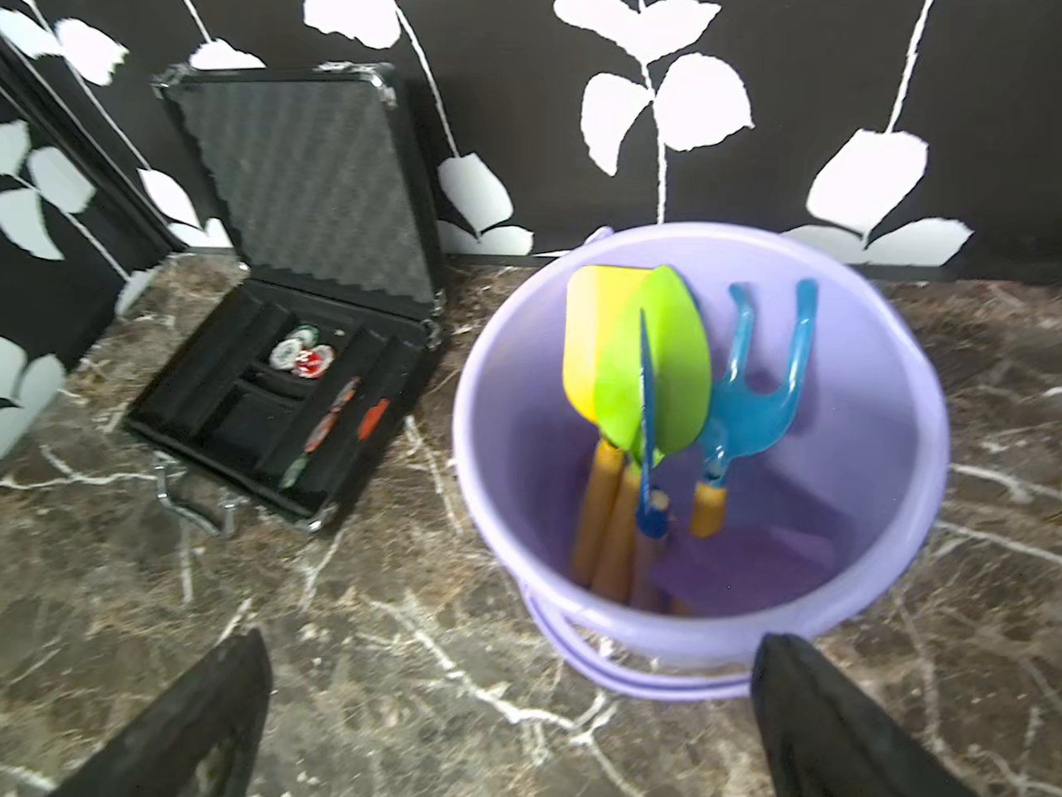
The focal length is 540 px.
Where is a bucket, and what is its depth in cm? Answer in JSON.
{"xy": [847, 485], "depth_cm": 28.3}
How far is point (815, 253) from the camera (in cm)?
27.5
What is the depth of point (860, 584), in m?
0.186
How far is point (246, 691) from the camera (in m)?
0.088
